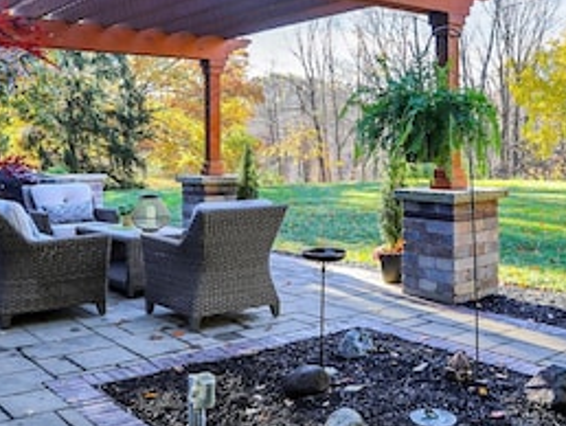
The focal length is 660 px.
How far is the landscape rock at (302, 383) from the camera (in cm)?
328.5
